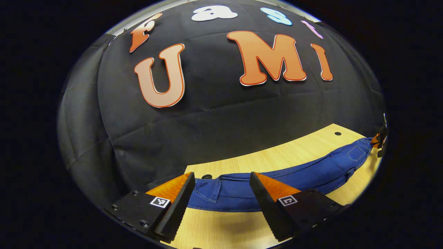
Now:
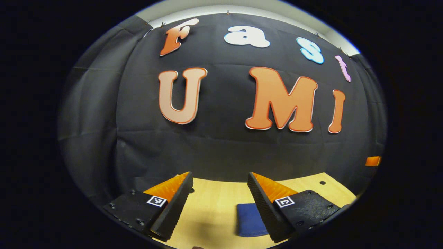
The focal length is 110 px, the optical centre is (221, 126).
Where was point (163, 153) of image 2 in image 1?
[164, 145]
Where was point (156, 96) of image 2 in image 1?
[140, 88]
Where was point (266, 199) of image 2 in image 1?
on the gripper
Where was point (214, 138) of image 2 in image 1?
[212, 109]
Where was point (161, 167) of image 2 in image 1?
[167, 164]
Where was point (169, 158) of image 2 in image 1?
[172, 150]
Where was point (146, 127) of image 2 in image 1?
[138, 122]
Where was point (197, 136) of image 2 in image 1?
[193, 112]
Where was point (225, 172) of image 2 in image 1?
[237, 146]
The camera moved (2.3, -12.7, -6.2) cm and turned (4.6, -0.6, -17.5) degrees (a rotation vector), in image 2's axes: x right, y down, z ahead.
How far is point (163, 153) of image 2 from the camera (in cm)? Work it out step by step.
Same point in image 1: (164, 145)
Lens distortion: too large to triangulate
Depth ~ 62.4 cm
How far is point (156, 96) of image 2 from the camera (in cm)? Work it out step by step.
Same point in image 1: (140, 88)
Lens distortion: too large to triangulate
Depth ~ 53.8 cm
